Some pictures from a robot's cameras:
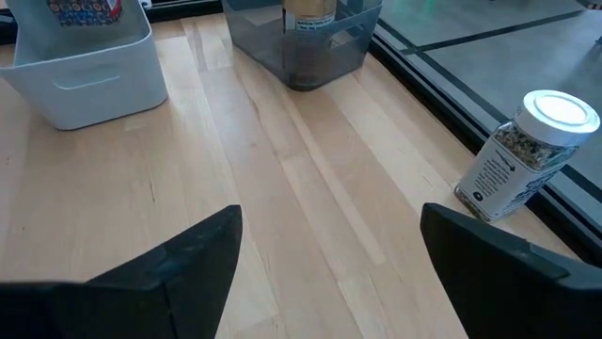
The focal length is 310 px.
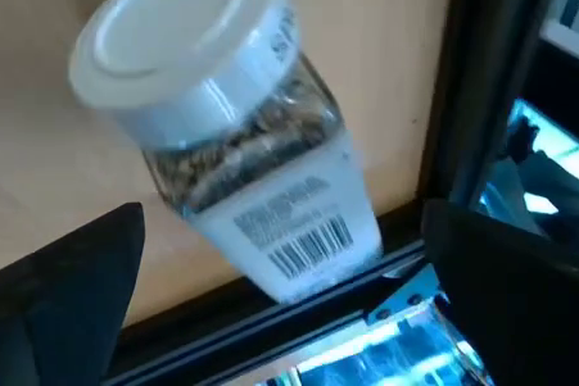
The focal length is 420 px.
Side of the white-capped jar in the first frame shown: right.
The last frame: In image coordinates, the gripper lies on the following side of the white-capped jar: right.
